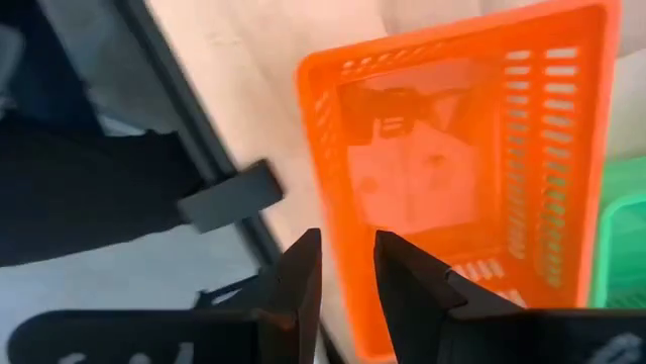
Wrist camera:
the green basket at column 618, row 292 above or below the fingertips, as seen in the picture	Below
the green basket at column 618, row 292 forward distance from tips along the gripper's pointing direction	2.9 inches
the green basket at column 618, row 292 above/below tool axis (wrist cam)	Down 3.2 inches
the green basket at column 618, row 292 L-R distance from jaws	Right 7.1 inches
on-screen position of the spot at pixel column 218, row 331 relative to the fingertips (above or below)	Below
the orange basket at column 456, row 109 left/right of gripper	Right
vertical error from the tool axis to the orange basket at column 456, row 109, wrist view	Up 1.3 inches
